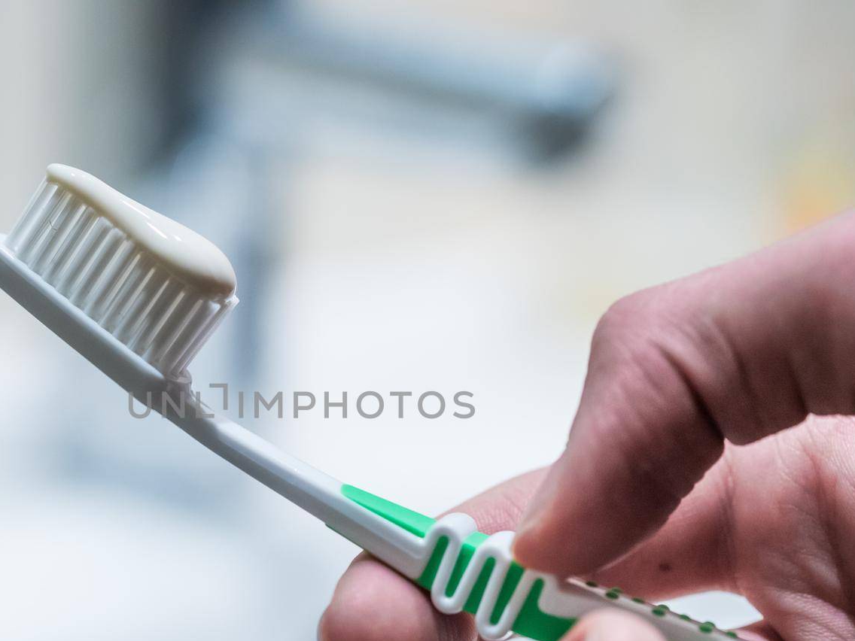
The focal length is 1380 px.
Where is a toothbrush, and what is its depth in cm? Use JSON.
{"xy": [464, 568], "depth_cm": 18.4}
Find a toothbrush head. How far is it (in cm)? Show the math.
Position in the image: (112, 278)
Endpoints: (19, 220), (208, 336)
Apparent size = √((208 - 19)² + (336 - 220)²) = 222 px
Physical size ≈ 3.1 cm
Depth = focal length × physical size / apparent size = 1380 × 3.1 / 222 = 19.3 cm
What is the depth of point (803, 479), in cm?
21.1
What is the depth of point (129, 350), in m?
0.19
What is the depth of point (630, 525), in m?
0.18
